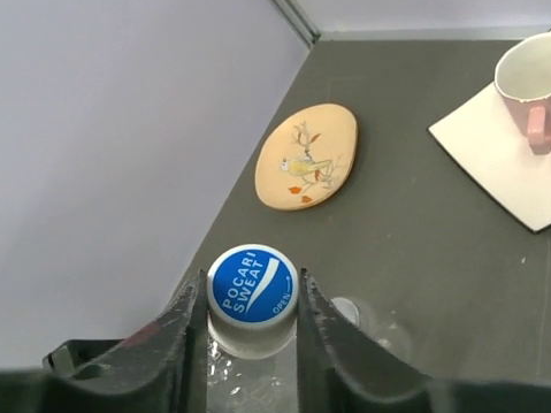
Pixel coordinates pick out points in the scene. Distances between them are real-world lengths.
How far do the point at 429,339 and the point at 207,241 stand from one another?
448 millimetres

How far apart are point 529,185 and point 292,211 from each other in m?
0.346

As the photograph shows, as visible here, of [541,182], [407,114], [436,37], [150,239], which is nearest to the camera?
[541,182]

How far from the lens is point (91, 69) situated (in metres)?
0.686

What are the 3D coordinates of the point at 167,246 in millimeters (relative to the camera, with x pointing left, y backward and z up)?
(205, -850, -76)

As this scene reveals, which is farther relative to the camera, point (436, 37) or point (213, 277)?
point (436, 37)

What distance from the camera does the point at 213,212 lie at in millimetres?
902

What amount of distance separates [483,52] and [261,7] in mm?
415

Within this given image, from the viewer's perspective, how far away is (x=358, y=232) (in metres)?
0.646

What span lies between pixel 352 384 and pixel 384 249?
1.854ft

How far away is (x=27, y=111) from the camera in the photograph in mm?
642

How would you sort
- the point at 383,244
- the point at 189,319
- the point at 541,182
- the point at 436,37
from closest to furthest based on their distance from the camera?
the point at 189,319, the point at 541,182, the point at 383,244, the point at 436,37

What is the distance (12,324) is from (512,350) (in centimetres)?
70.3

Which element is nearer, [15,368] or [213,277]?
[213,277]

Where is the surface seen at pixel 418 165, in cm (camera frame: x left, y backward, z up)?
(-20.0, -63.8, 5.8)

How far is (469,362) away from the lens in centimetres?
48.6

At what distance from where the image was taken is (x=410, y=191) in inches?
24.66

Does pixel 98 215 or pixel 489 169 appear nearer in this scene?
pixel 489 169

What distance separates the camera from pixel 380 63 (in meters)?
0.774

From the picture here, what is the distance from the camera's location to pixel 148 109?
0.762 m

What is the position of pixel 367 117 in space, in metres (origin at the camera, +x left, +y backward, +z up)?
(-0.148, -0.734, 0.143)

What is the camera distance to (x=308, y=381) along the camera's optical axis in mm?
87

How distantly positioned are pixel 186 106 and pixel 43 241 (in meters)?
0.330
